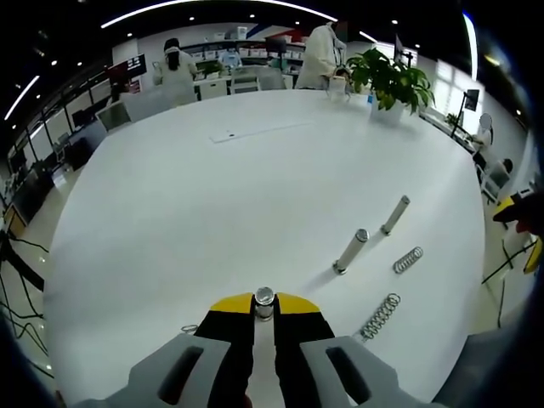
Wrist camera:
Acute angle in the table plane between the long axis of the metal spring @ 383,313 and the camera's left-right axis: 38°
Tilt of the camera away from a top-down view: 46°
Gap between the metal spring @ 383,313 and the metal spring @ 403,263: 1.1 inches
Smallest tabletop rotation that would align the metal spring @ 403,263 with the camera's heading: 70°
